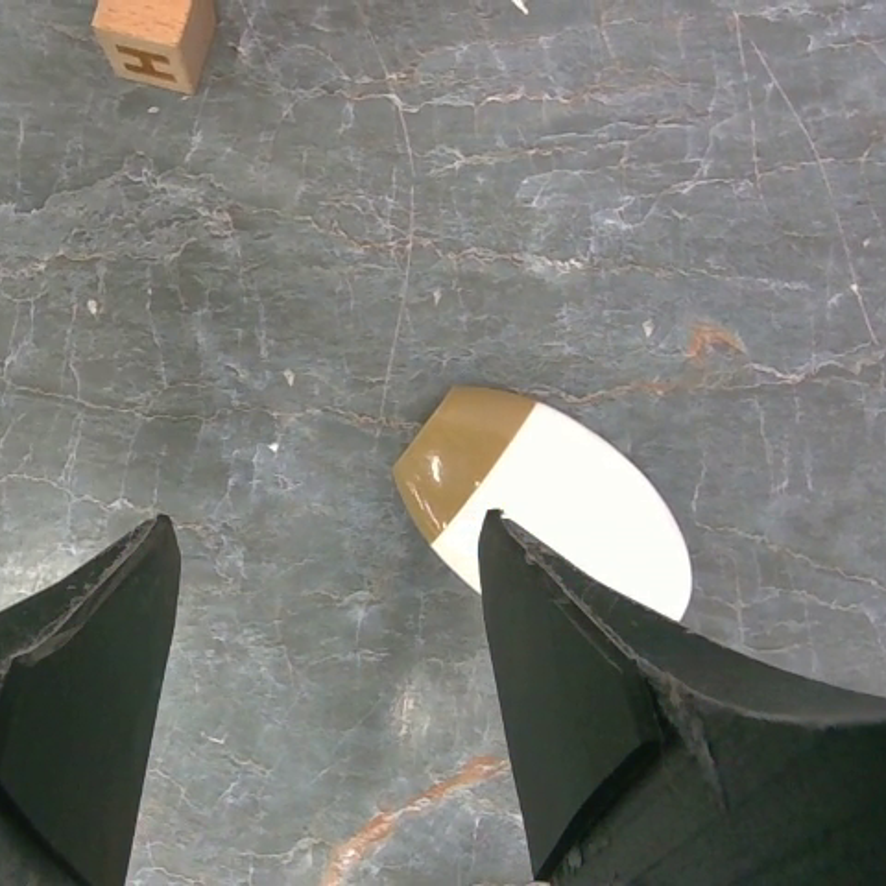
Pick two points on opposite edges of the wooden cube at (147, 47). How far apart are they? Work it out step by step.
Actual size ≈ 3.6 cm
Edge pixels: (102, 47), (209, 47)
Apparent size = 209 - 102 = 107 px
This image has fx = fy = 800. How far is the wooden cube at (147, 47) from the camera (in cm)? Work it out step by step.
Depth = focal length · actual size / apparent size = 800 · 3.6 / 107 = 26.9 cm
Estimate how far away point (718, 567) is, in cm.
26.2
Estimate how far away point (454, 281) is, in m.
0.27
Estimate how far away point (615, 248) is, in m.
0.27
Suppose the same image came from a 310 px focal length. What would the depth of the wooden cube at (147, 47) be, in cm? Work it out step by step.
Depth = focal length · actual size / apparent size = 310 · 3.6 / 107 = 10.4 cm
